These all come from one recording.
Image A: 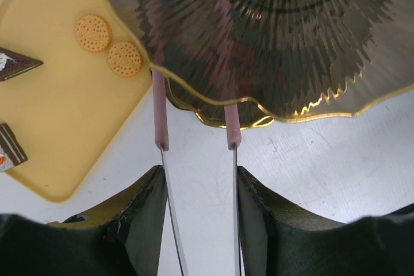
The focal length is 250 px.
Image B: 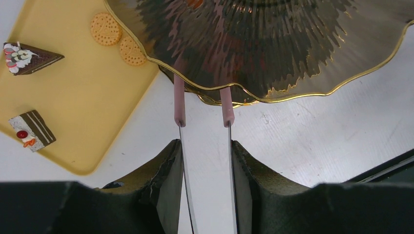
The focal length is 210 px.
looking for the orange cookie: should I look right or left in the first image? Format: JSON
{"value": "left"}

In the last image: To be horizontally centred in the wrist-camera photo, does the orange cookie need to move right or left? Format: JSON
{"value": "right"}

